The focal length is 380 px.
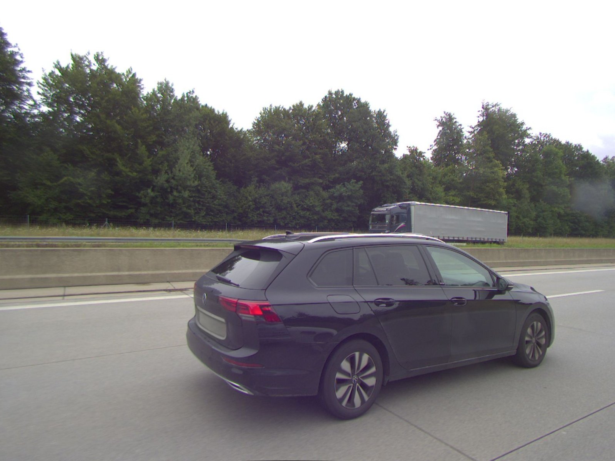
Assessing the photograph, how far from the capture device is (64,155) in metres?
41.1

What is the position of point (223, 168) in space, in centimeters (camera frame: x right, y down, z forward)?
(-1142, -811, 5117)

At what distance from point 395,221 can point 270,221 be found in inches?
1010

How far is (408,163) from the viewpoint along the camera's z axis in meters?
70.9

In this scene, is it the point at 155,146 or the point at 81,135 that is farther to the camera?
the point at 155,146

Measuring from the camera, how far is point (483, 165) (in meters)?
79.2

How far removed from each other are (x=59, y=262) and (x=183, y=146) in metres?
37.3

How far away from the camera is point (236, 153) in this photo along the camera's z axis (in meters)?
52.0

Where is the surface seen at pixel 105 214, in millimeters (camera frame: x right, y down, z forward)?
(-23033, -1787, 42270)

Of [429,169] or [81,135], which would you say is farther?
[429,169]

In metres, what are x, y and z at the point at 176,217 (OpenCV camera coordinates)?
(-15.38, -1.49, 43.91)

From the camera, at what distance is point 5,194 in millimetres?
39301

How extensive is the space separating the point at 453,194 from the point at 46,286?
7770cm

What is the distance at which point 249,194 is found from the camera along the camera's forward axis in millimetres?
49725

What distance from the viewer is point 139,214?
1634 inches

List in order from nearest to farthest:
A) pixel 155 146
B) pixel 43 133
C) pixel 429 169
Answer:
1. pixel 43 133
2. pixel 155 146
3. pixel 429 169

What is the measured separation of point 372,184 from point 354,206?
4.52 m

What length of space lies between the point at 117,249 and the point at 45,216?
36.4 meters

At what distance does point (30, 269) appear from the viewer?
28.6ft

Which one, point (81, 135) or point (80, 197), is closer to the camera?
point (80, 197)

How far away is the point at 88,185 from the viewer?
37.9m

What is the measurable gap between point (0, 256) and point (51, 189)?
3470 centimetres

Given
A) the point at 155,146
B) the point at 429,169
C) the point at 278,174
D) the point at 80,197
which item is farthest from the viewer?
the point at 429,169
